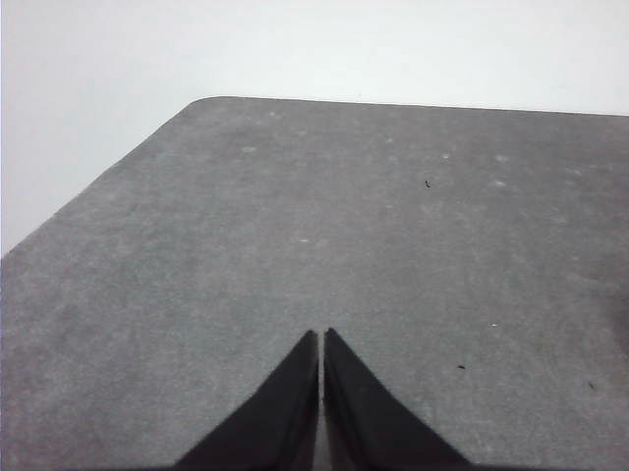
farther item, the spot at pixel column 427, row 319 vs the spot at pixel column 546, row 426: the spot at pixel column 427, row 319
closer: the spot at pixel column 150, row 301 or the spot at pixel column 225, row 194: the spot at pixel column 150, row 301
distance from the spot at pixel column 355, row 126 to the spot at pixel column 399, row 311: 37.5 cm
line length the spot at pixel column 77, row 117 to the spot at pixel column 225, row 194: 46.6 cm
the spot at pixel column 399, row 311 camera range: 30.3 cm
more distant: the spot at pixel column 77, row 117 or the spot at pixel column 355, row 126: the spot at pixel column 77, row 117
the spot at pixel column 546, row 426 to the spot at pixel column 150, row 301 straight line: 25.0 cm
